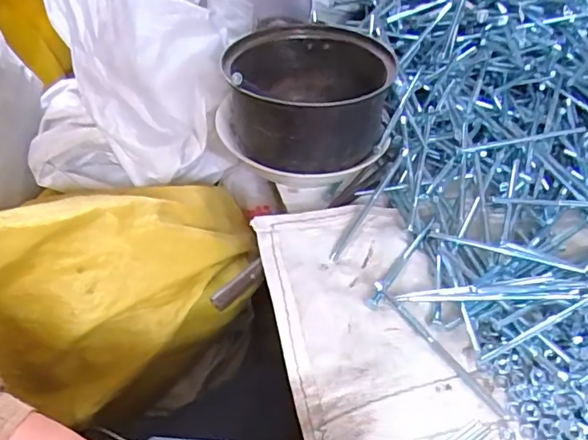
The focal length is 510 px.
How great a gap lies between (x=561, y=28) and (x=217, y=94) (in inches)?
14.96

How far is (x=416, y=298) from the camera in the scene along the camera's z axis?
1.497 ft

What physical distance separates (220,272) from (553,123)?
1.331ft

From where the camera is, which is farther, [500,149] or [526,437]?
[500,149]

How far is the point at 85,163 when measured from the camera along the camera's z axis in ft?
1.942

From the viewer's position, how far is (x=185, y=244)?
0.511 m

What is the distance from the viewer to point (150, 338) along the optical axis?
496 millimetres

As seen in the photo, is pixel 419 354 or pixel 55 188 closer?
pixel 419 354

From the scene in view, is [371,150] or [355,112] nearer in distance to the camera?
[355,112]

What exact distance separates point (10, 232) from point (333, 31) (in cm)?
37.1

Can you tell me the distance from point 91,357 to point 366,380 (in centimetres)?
26.1

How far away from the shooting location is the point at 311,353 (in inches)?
16.58

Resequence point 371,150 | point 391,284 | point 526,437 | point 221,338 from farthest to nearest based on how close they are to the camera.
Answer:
point 221,338
point 371,150
point 391,284
point 526,437

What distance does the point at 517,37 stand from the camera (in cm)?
54.4

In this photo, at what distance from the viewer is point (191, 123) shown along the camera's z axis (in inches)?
23.93

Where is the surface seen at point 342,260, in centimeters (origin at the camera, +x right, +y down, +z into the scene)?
(4.6, 3.9, 49.4)

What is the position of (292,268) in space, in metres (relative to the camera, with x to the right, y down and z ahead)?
(-0.002, 0.046, 0.486)

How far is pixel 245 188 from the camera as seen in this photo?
0.658 m

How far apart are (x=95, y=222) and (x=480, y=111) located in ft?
1.400

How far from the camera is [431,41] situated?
1.959ft

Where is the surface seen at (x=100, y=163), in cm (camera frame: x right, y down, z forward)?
(-22.4, -6.6, 59.6)

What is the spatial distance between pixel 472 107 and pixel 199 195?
32.2 centimetres

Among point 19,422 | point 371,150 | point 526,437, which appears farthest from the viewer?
point 371,150
